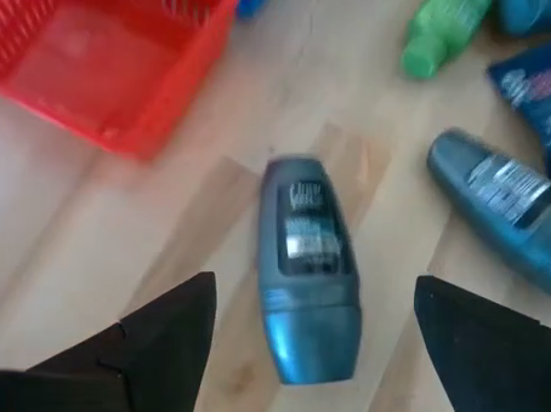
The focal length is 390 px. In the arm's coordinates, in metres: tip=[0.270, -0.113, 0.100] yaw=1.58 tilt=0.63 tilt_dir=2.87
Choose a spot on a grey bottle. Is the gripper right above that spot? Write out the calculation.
Grey bottle: at (307, 267)
Spot straight below the gripper: (274, 302)
Gap right in the picture ≈ 0.014 m
Gap up in the picture ≈ 0.016 m
Picture right, in the arm's axes = (cos(yaw), sin(yaw)) = (cos(1.58), sin(1.58)) = (-0.009, 1.000)
Picture up, in the arm's axes = (-sin(yaw), cos(yaw)) = (-1.000, -0.009)
Move = gap right × picture right + gap up × picture up = 0.014 × (-0.009, 1.000) + 0.016 × (-1.000, -0.009) = (-0.016, 0.014) m
Goal = tip + move = (0.270, -0.113) + (-0.016, 0.014) = (0.254, -0.099) m
Length of the move = √((-0.016)² + 0.014²) = 0.021 m
Lined up (within 0.02 m)? 0.021 ≥ 0.02, so no
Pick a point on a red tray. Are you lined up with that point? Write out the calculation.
Red tray: at (83, 67)
Spot straight below the gripper: (274, 302)
Gap right in the picture ≈ -0.103 m
Gap up in the picture ≈ 0.129 m
Picture right, in the arm's axes = (cos(yaw), sin(yaw)) = (cos(1.58), sin(1.58)) = (-0.009, 1.000)
Picture up, in the arm's axes = (-sin(yaw), cos(yaw)) = (-1.000, -0.009)
Move = gap right × picture right + gap up × picture up = -0.103 × (-0.009, 1.000) + 0.129 × (-1.000, -0.009) = (-0.128, -0.104) m
Goal = tip + move = (0.270, -0.113) + (-0.128, -0.104) = (0.142, -0.217) m
Length of the move = √((-0.128)² + (-0.104)²) = 0.165 m
Lined up (within 0.02 m)? 0.165 ≥ 0.02, so no
